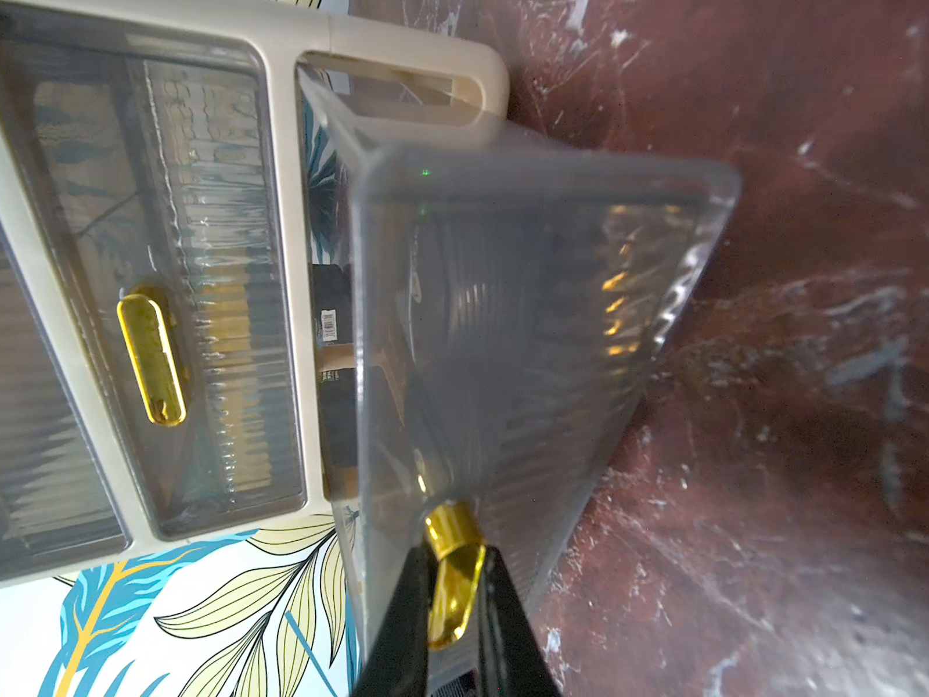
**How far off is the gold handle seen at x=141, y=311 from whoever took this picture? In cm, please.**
Roughly 14.4 cm

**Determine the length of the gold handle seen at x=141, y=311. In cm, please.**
Roughly 5.7 cm

